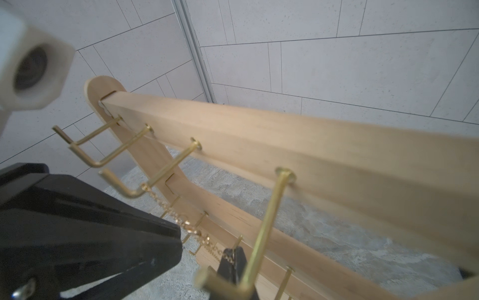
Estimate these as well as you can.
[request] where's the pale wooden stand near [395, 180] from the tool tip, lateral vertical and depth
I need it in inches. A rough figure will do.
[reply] Right: 1 inch, up: 3 inches and back: 1 inch
